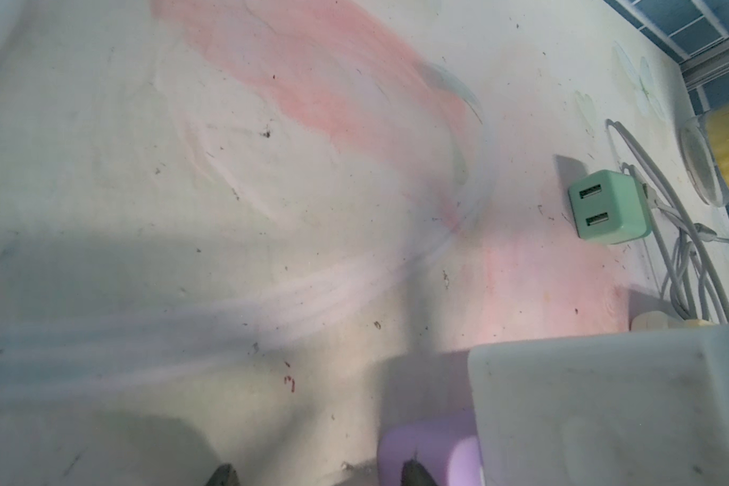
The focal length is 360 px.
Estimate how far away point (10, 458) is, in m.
0.077
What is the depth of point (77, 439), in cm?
8.4
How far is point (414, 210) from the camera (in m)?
0.160
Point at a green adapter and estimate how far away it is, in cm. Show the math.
Location: (608, 195)
Opposite edges: (573, 216), (645, 198)
Apparent size = sqrt((645 - 573)^2 + (216 - 198)^2) = 74 px
Actual size ≈ 4.7 cm
Distance = focal length * actual size / apparent size = 360 * 4.7 / 74 = 22.9 cm
